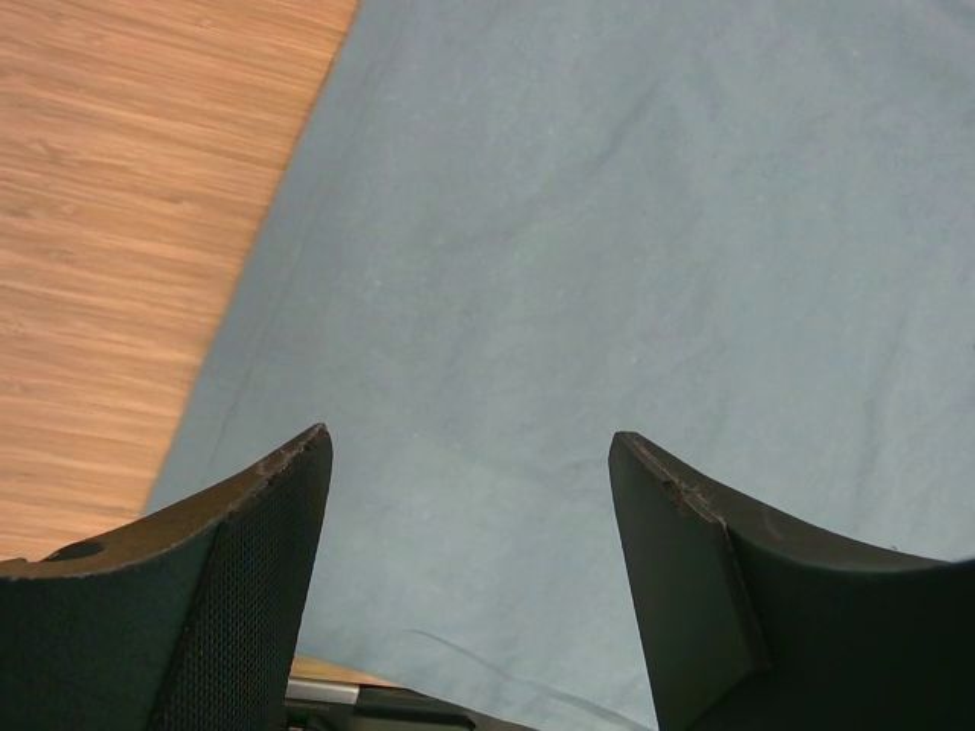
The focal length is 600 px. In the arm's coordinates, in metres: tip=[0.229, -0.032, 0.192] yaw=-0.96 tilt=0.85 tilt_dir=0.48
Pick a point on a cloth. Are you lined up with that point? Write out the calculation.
Cloth: at (564, 221)
Spot straight below the gripper: (428, 389)
Error right in the picture ≈ 0.075 m
Error up in the picture ≈ 0.093 m
Picture right, in the arm's axes = (cos(yaw), sin(yaw)) = (cos(-0.96), sin(-0.96)) = (0.574, -0.819)
Picture up, in the arm's axes = (-sin(yaw), cos(yaw)) = (0.819, 0.574)
Move = error right × picture right + error up × picture up = 0.075 × (0.574, -0.819) + 0.093 × (0.819, 0.574) = (0.119, -0.008) m
Target = tip + move = (0.229, -0.032) + (0.119, -0.008) = (0.348, -0.040) m
Distance to move = √(0.119² + (-0.008)²) = 0.119 m
Lined up (within 0.02 m)? 0.119 ≥ 0.02, so no
